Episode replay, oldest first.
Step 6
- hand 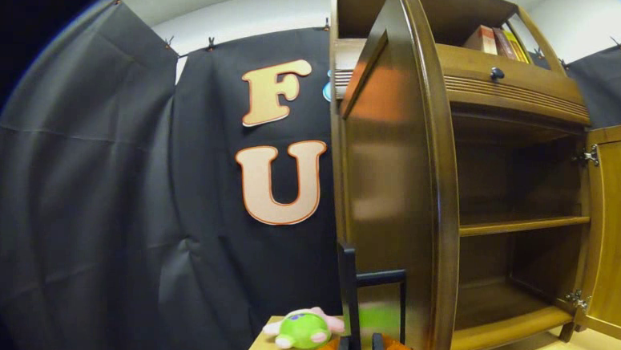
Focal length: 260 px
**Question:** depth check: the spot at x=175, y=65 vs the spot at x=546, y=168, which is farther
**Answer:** the spot at x=175, y=65

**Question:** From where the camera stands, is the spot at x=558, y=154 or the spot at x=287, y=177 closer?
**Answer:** the spot at x=558, y=154

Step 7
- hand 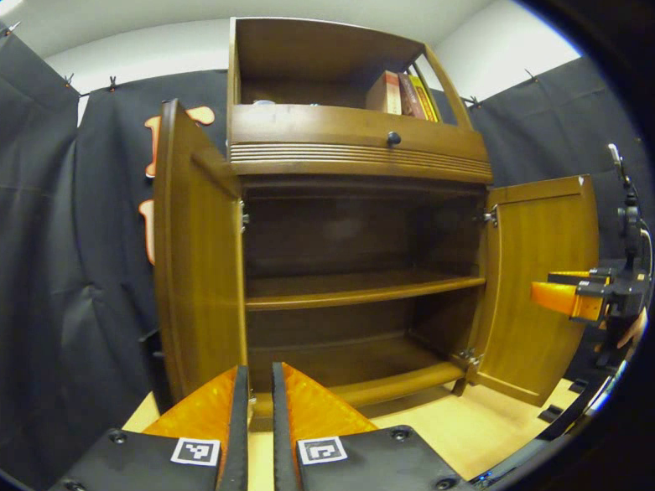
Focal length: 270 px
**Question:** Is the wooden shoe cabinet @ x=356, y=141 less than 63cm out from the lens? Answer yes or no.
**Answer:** yes

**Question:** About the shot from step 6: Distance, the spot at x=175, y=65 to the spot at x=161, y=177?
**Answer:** 63.7cm

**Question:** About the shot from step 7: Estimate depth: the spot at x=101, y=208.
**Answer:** 73.0cm

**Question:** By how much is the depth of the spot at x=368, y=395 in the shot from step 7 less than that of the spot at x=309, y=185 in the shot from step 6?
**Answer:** 36.8cm

